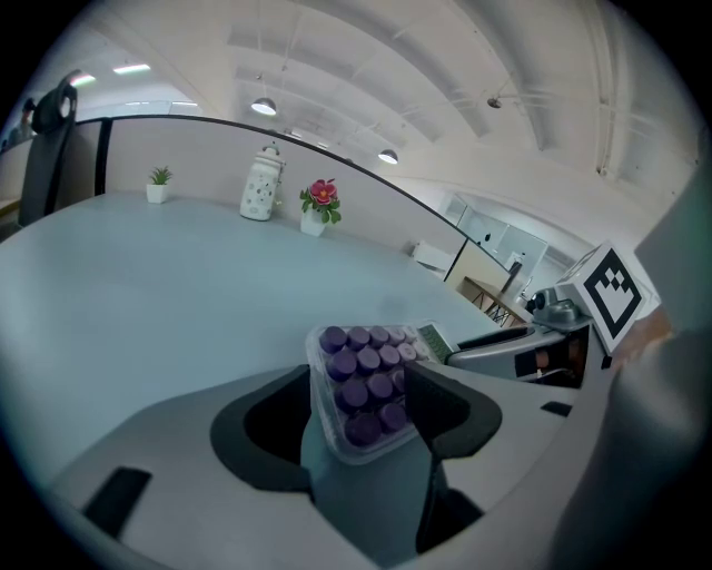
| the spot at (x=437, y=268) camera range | 0.95 m. |
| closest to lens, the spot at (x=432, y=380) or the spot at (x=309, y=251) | The spot at (x=432, y=380). |
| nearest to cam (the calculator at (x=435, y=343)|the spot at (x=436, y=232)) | The calculator at (x=435, y=343). |
